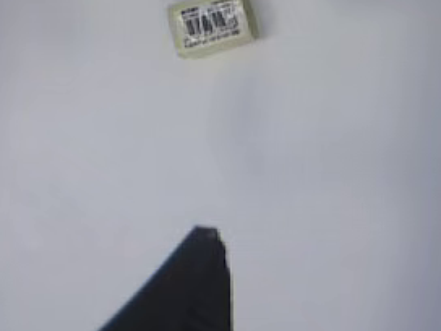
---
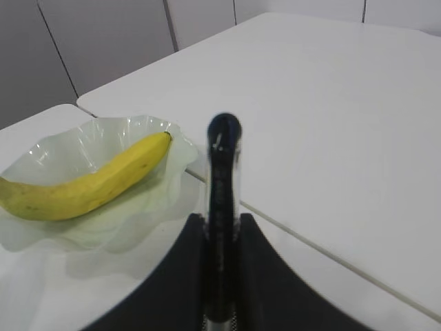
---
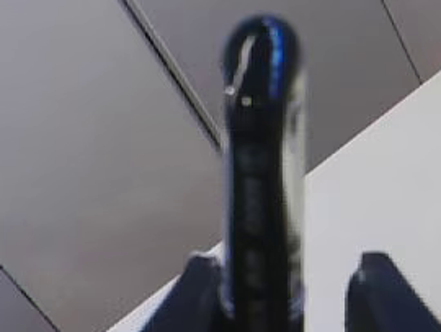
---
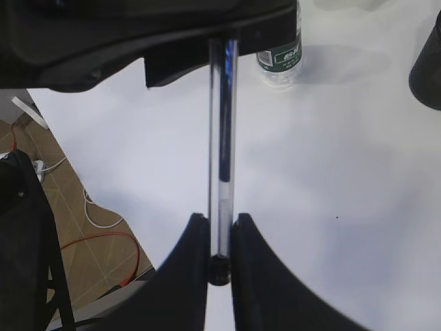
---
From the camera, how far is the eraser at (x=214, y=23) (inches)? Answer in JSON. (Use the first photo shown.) {"result_in": 12.7}
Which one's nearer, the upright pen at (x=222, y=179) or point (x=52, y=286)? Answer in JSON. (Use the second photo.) {"result": "upright pen at (x=222, y=179)"}
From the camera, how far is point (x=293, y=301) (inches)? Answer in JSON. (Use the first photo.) {"result_in": 13.0}
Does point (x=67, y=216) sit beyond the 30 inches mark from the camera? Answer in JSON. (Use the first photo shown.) {"result": false}
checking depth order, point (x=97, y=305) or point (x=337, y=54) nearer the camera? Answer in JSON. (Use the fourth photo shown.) {"result": "point (x=337, y=54)"}
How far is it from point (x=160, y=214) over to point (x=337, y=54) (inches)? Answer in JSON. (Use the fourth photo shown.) {"result_in": 12.8}
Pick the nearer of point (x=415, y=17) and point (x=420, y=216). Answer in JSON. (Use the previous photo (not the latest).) {"result": "point (x=420, y=216)"}
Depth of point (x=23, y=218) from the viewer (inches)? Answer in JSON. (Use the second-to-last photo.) {"result_in": 52.1}
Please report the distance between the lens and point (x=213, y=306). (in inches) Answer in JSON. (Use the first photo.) {"result_in": 4.2}
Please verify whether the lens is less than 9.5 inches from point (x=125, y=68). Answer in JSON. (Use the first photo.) {"result": false}
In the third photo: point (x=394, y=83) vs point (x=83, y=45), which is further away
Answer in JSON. {"result": "point (x=394, y=83)"}
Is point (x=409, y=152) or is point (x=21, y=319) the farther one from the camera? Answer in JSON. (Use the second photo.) {"result": "point (x=409, y=152)"}
